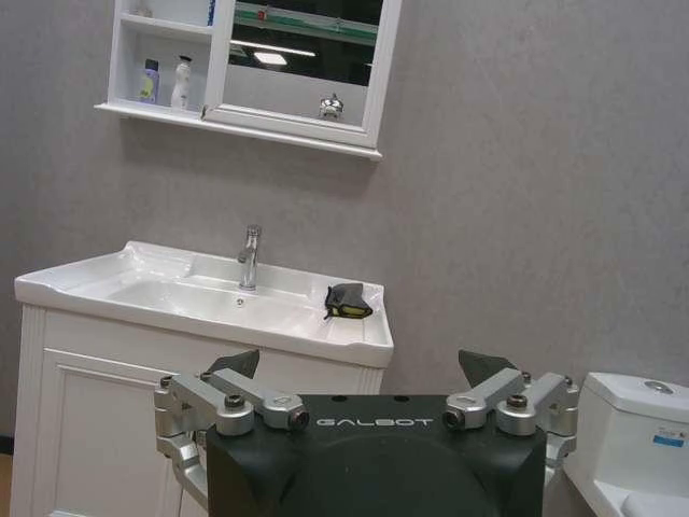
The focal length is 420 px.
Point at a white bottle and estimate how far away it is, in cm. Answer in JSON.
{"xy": [183, 75], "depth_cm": 115.7}
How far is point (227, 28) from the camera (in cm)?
110.0
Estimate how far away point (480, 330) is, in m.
1.300
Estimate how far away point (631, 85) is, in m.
1.163
